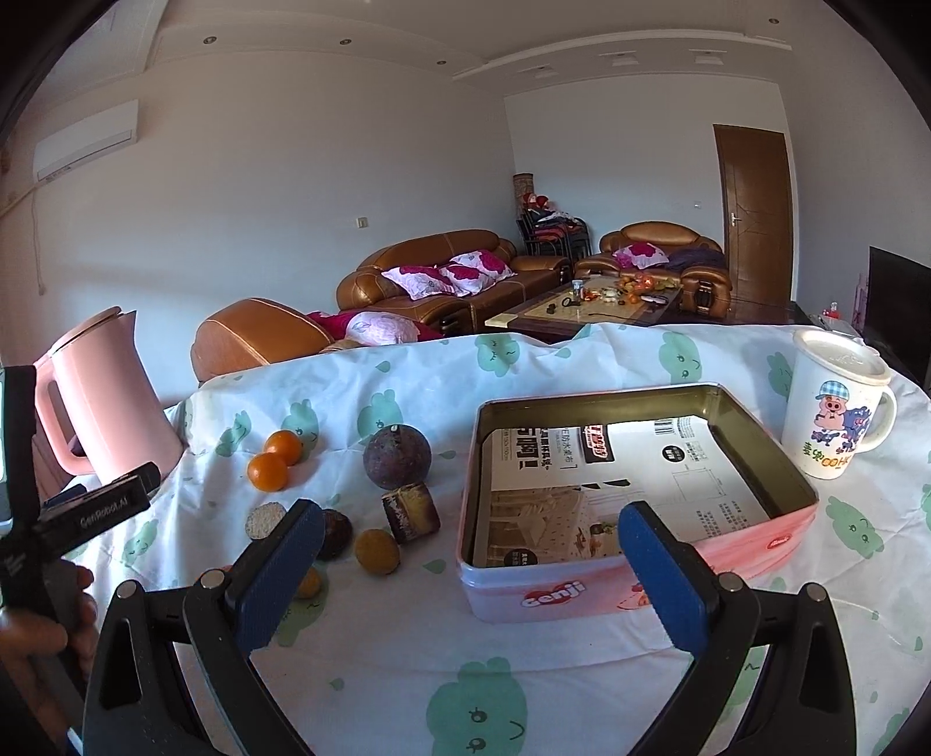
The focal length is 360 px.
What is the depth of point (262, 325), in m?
1.110
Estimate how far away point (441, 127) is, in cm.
290.5
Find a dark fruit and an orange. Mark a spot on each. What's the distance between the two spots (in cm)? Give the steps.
Dark fruit: at (395, 457), depth ~ 24.0 cm
Orange: at (266, 471), depth ~ 26.4 cm
Offset in the image plane ~ 12.3 cm
Depth offset = 26.4 - 24.0 = 2.4 cm
Total distance = sqrt(offset in the image plane**2 + depth offset**2) = sqrt(12.3**2 + 2.4**2) = 12.5 cm
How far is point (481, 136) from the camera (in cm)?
336.2
